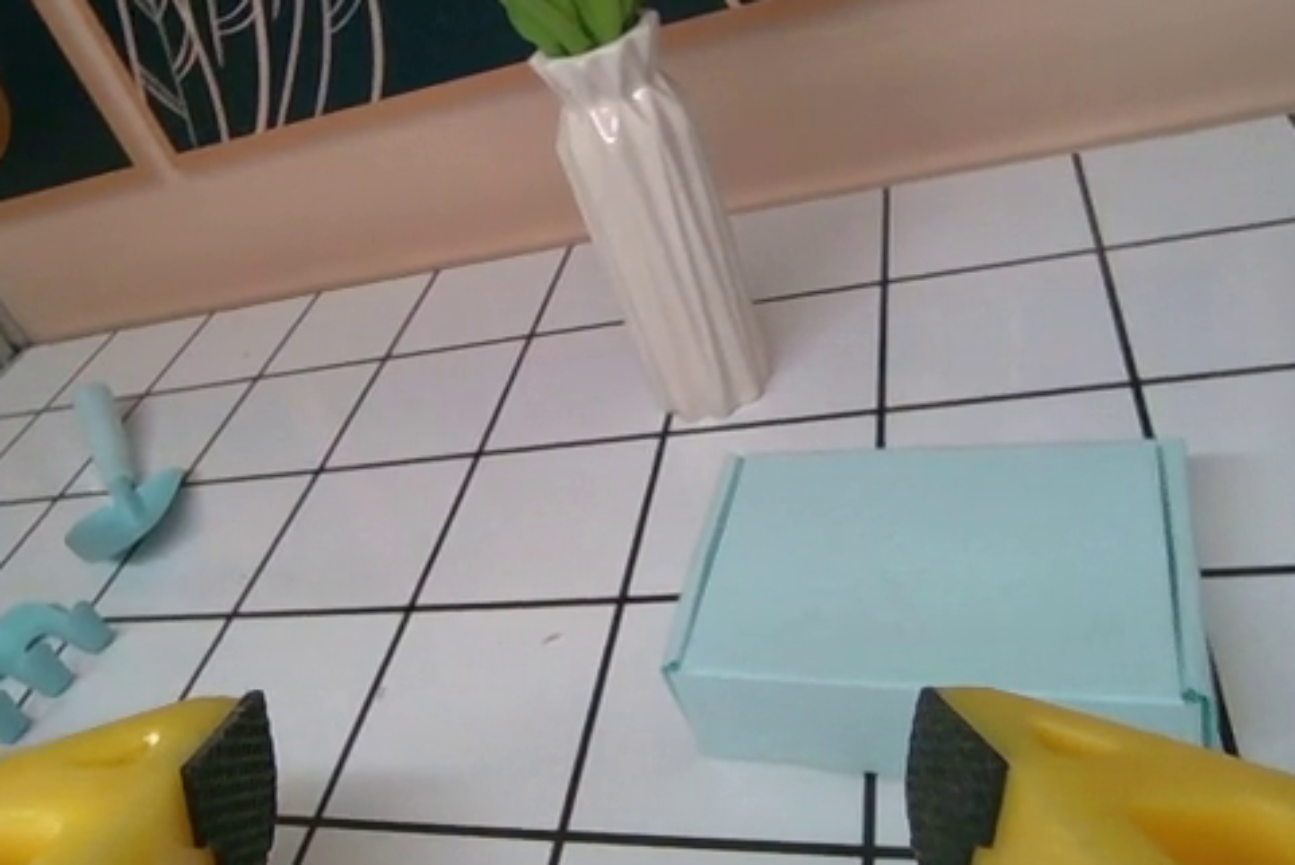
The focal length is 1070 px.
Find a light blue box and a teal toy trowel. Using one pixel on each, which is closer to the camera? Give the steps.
Light blue box: at (862, 575), depth: about 34.0 cm
Teal toy trowel: at (109, 534), depth: about 59.2 cm
Depths: 34.0 < 59.2
Closer to the camera: light blue box
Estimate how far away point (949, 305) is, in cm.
50.5
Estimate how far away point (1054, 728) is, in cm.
8.0
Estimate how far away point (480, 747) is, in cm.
39.1
